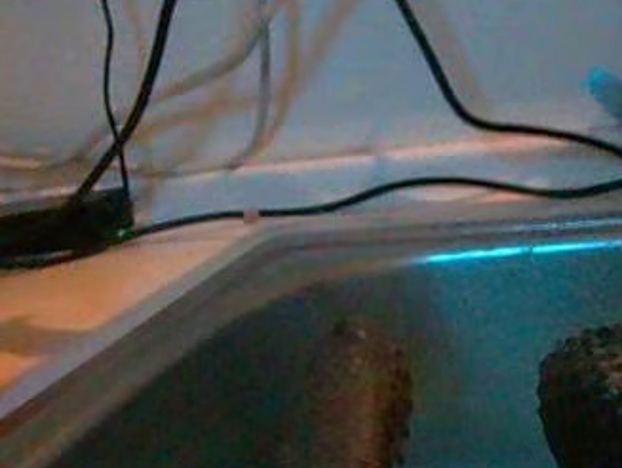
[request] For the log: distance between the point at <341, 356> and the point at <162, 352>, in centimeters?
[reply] Roughly 28.5 centimeters.
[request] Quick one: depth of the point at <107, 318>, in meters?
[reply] Somewhere near 0.421 meters.
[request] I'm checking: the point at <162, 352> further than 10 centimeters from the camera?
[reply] yes
